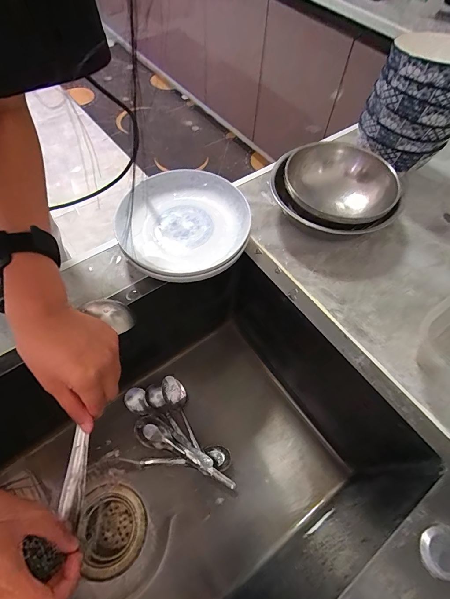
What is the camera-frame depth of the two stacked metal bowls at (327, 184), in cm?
47.1
